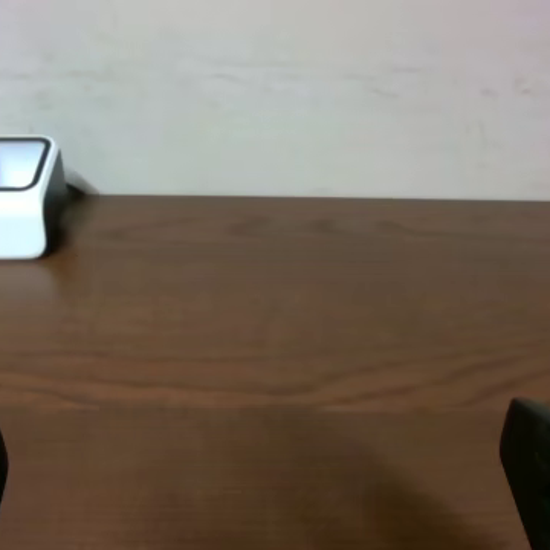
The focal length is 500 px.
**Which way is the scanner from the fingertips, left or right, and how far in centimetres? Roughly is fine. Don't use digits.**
Left twenty-one centimetres

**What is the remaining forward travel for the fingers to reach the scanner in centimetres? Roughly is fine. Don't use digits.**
Thirty-six centimetres

